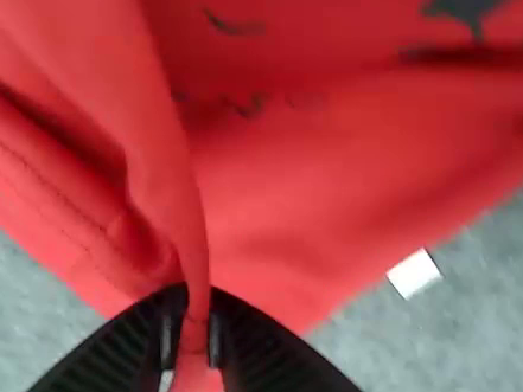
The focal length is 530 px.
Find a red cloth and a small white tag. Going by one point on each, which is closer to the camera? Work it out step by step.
Red cloth: pixel (303, 100), depth ~ 15.1 cm
Small white tag: pixel (415, 271), depth ~ 17.6 cm
Compare the depths: 15.1 < 17.6
Closer to the camera: red cloth
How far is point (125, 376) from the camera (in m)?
0.098
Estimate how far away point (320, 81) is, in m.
0.151
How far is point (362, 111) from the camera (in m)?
0.149
